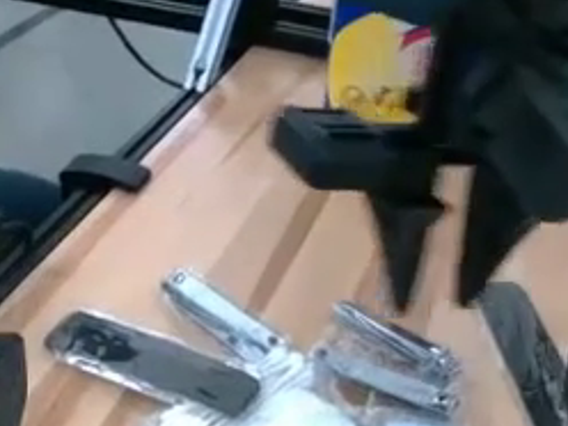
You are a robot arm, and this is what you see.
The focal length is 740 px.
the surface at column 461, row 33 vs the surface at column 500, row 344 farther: the surface at column 500, row 344
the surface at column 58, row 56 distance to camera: 2495 mm
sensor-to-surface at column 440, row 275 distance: 467 mm
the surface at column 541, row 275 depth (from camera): 473 mm
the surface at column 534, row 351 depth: 419 mm
